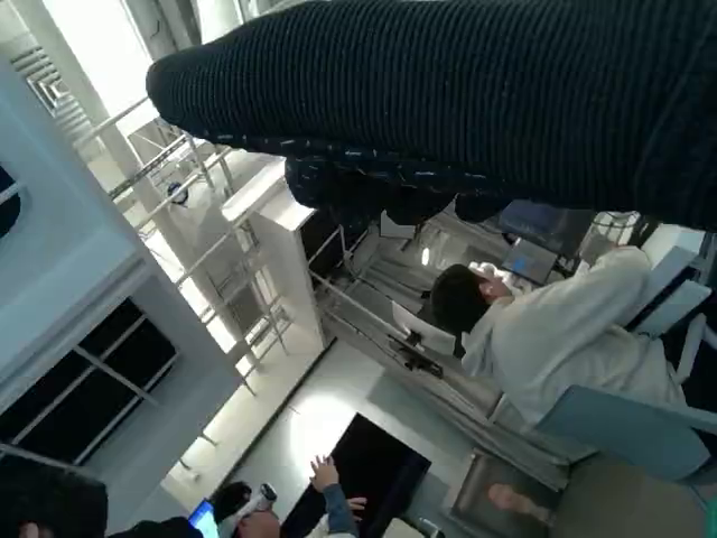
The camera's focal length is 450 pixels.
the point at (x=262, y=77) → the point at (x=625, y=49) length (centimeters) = 6
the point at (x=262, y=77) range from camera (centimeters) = 8
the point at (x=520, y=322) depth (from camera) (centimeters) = 115
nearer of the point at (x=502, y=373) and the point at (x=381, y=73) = point at (x=381, y=73)
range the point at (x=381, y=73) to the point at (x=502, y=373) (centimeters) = 124
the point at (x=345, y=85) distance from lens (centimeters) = 7
